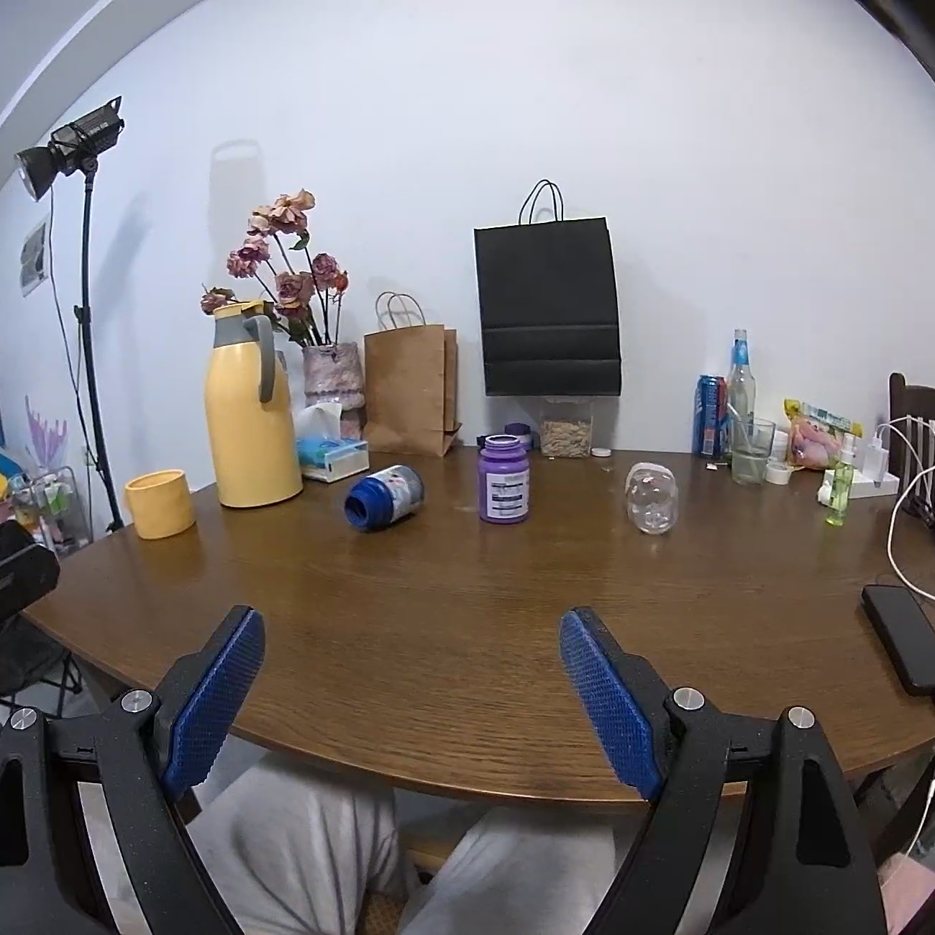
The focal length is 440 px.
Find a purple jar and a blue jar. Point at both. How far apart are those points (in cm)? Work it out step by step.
Purple jar: pixel (505, 469), depth: about 50.8 cm
Blue jar: pixel (389, 495), depth: about 52.2 cm
Offset across the image: about 13.9 cm
Depth offset = 52.2 - 50.8 = 1.4 cm
Total distance = sqrt(offset across the image^2 + depth offset^2) = sqrt(13.9^2 + 1.4^2) = 14.0 cm
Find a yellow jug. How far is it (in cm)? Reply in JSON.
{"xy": [245, 388], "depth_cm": 58.9}
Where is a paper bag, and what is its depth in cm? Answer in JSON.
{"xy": [413, 362], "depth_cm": 87.4}
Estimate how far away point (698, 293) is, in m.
0.70
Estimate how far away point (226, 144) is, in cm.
89.6
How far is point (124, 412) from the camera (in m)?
1.32
